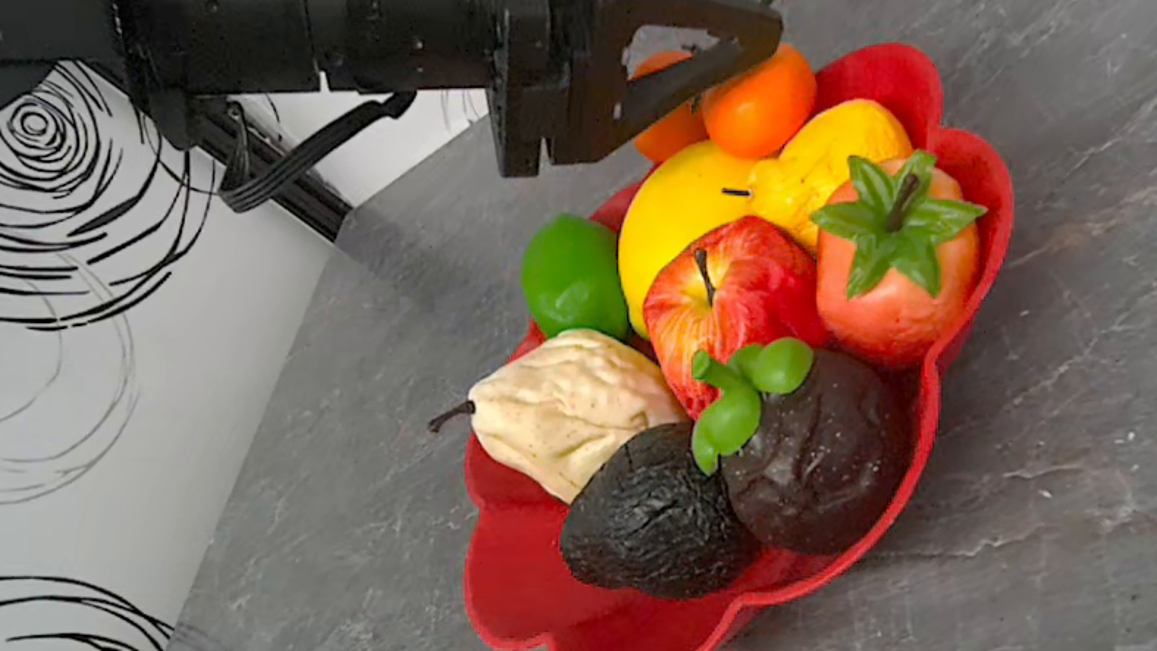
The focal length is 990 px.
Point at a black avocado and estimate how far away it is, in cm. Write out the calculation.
Position in the image: (651, 532)
Edges: (610, 460), (685, 598)
Size in the image = sqrt((685 - 610)^2 + (598 - 460)^2) = 157 px
Physical size: about 5.2 cm
Distance from the camera = focal length * physical size / size in the image = 990 * 5.2 / 157 = 32.8 cm
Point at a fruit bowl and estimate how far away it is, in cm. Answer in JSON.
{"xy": [621, 642], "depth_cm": 34.6}
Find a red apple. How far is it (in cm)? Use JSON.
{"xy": [730, 299], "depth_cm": 33.2}
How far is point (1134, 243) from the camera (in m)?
0.312
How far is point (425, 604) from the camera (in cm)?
51.7
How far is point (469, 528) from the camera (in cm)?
52.3
